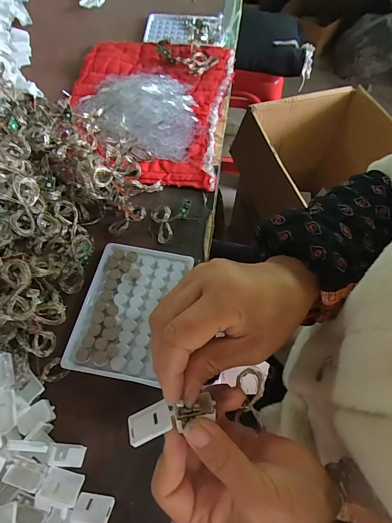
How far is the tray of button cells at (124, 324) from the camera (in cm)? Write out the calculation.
Edges: (145, 248), (108, 377)
Actual span ~ 12.9 cm
Span in the image = sqrt((145 - 108)**2 + (377 - 248)**2) = 134 px
Focal length ~ 320 px
Depth = focal length * actual span / span in the image = 320 * 12.9 / 134 = 30.8 cm
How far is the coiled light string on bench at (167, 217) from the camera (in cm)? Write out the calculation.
Edges: (150, 216), (191, 205)
Actual span ~ 4.7 cm
Span in the image = sqrt((191 - 150)**2 + (216 - 205)**2) = 42 px
Depth = focal length * actual span / span in the image = 320 * 4.7 / 42 = 35.8 cm
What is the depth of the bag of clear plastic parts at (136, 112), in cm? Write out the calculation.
Edges: (76, 104), (187, 154)
Actual span ~ 16.8 cm
Span in the image = sqrt((187 - 76)**2 + (154 - 104)**2) = 122 px
Depth = focal length * actual span / span in the image = 320 * 16.8 / 122 = 44.1 cm
